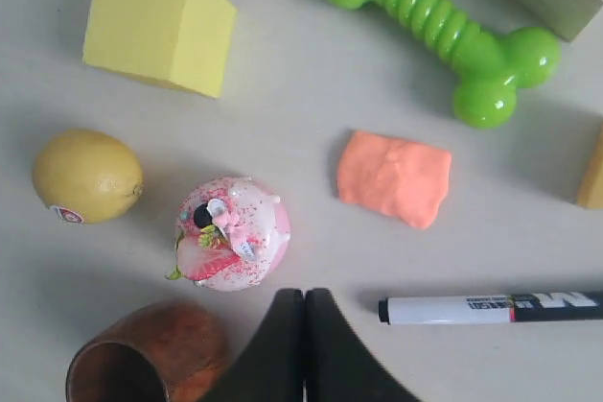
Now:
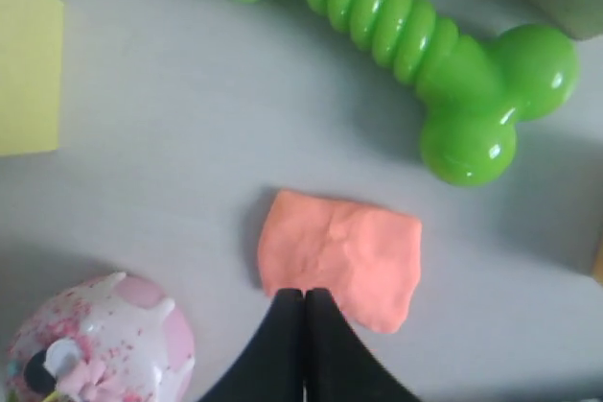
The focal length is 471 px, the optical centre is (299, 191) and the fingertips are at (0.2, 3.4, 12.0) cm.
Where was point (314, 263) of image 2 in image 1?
[375, 176]
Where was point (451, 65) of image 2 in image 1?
[472, 48]
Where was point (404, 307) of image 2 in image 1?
[434, 209]
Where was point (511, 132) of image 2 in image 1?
[512, 93]
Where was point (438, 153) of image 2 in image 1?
[462, 105]
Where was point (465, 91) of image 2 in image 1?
[480, 64]
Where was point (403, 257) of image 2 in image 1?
[436, 175]
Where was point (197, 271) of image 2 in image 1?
[297, 181]
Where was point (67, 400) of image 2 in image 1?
[217, 231]
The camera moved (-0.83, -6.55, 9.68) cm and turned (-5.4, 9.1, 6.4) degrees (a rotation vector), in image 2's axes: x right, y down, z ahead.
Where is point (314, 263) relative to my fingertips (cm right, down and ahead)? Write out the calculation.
In image 1: (375, 176)
Lens distortion: small
With the camera's turn undone = (375, 176) rotated by (5.4, -9.1, -6.4) degrees = (295, 128)
Disparity in y = 128 - 263 = -135 px
Pixels from centre = 128 - 191 = -63 px
Depth = (focal length × move down - pixels from centre × move ahead) / disparity = (471 × (-6.55) - (-63) × 9.68) / (-135) = (-3085.05 - (-609.84)) / (-135) = -2475.21 / (-135) = 18.3 cm
Right of the camera = (x - centre x) × depth / focal length = (314 - 299) × 18.3 / 471 = 0.6 cm
Down from the camera = (y - centre y) × depth / focal length = (263 - 191) × 18.3 / 471 = 2.8 cm
From the fingertips = (right, down, depth) - fingertips = (0.6, 2.8, 18.3) - (0.2, 3.4, 12.0) = (0.4, -0.6, 6.3) cm
Between the fingers? no
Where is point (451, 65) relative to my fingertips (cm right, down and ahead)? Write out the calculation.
In image 1: (472, 48)
Lens distortion: small
With the camera's turn undone = (472, 48) rotated by (5.4, -9.1, -6.4) degrees = (377, -9)
Disparity in x = 377 - 451 = -74 px
Pixels from centre = 377 - 299 = 78 px
Depth = (focal length × move right - pixels from centre × move ahead) / disparity = (471 × (-0.83) - 78 × 9.68) / (-74) = (-390.93 - 755.04) / (-74) = -1145.97 / (-74) = 15.5 cm
Right of the camera = (x - centre x) × depth / focal length = (451 - 299) × 15.5 / 471 = 5.0 cm
Down from the camera = (y - centre y) × depth / focal length = (65 - 191) × 15.5 / 471 = -4.1 cm
From the fingertips = (right, down, depth) - fingertips = (5.0, -4.1, 15.5) - (0.2, 3.4, 12.0) = (4.8, -7.5, 3.5) cm
Between the fingers? no
